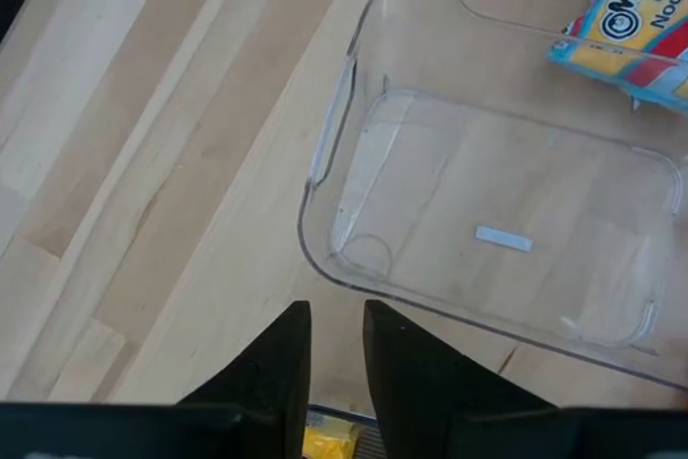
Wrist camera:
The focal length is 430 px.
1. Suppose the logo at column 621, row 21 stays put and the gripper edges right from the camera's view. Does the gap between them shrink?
Yes
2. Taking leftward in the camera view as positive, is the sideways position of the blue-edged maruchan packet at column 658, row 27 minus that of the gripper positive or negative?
Negative
